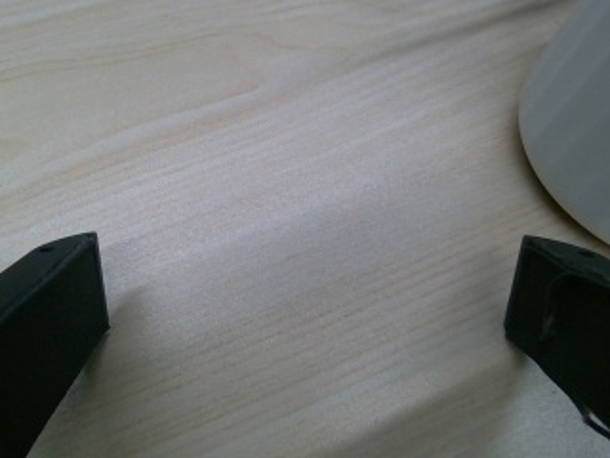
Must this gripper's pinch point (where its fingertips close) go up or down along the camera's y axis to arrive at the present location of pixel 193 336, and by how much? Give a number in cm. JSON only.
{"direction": "down", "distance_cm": 1.9}

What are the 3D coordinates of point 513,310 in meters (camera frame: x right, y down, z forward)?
(0.045, 0.018, 0.093)

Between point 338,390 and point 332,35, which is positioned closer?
point 338,390

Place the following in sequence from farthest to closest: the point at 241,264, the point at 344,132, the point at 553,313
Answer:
1. the point at 344,132
2. the point at 241,264
3. the point at 553,313

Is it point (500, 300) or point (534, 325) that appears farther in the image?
point (500, 300)

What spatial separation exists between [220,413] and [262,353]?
0.016 meters

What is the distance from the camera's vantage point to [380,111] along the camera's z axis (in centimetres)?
12.9

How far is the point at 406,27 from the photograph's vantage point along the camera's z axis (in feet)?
0.476

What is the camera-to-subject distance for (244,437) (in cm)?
8.8

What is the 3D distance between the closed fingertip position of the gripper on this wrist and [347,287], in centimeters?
1.6

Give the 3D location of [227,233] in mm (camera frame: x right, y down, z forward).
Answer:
(-20, 1, 107)

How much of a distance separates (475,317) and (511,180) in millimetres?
43

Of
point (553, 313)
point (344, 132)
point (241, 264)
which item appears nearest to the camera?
point (553, 313)

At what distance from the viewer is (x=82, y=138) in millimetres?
116

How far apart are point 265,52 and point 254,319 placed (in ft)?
0.289

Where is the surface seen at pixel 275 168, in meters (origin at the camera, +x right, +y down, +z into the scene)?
(-0.009, -0.017, 0.117)

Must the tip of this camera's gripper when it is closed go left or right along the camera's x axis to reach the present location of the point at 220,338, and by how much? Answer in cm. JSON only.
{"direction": "left", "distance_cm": 2.0}

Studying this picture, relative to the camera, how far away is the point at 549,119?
111 mm

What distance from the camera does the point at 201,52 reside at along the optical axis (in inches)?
5.25

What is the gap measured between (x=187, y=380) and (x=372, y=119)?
90mm

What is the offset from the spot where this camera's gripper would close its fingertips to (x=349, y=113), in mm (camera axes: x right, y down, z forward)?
(13, -42, 14)

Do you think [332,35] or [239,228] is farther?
[332,35]

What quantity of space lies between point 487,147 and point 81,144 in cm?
11.9

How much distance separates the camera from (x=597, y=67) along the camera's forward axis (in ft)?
0.313

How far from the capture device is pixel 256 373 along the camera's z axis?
0.307ft

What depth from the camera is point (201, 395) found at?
0.297 ft

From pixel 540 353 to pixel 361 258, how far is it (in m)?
0.043
